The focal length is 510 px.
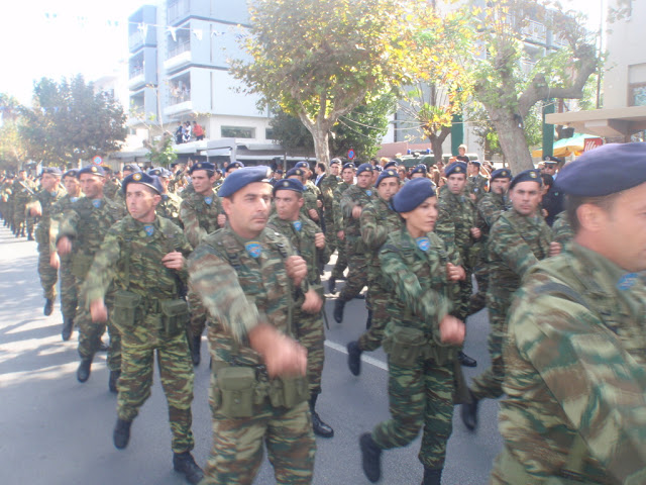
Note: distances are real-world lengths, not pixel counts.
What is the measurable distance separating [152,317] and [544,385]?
113 inches

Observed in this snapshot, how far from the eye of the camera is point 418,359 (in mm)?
3057

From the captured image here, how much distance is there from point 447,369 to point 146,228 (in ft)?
7.76

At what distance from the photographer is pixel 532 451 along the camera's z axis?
5.16ft

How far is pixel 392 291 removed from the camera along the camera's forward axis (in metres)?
3.34

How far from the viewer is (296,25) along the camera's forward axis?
42.9 ft

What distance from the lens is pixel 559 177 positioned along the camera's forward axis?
153 centimetres

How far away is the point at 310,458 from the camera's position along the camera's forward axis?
2.53 metres

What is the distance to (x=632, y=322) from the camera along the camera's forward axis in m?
1.40

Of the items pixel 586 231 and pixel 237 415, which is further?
pixel 237 415

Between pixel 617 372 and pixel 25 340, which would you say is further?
pixel 25 340

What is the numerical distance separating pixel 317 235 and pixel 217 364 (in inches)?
88.0

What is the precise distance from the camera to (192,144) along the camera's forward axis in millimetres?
27422

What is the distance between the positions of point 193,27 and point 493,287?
3613 cm

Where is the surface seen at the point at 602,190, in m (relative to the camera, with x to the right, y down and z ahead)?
(0.75, -0.14, 1.38)

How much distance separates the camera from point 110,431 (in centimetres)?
421

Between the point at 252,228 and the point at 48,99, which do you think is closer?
the point at 252,228

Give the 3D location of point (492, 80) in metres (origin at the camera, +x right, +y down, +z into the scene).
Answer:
(3.73, -3.57, 11.27)

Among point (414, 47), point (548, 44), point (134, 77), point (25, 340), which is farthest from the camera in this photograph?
point (134, 77)

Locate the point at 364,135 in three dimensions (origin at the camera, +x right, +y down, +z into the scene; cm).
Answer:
(219, -556, 2667)

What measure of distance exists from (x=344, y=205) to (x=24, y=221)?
51.1 ft

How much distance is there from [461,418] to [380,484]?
1038 mm

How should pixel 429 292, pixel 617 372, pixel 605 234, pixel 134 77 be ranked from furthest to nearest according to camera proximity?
pixel 134 77 → pixel 429 292 → pixel 605 234 → pixel 617 372
